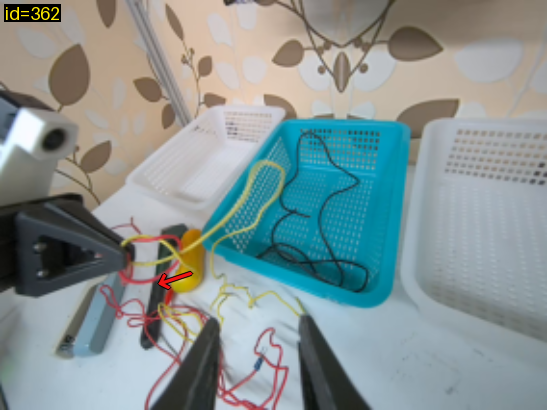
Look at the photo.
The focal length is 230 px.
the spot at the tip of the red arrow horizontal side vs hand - left
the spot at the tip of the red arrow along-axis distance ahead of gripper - 24.9 centimetres
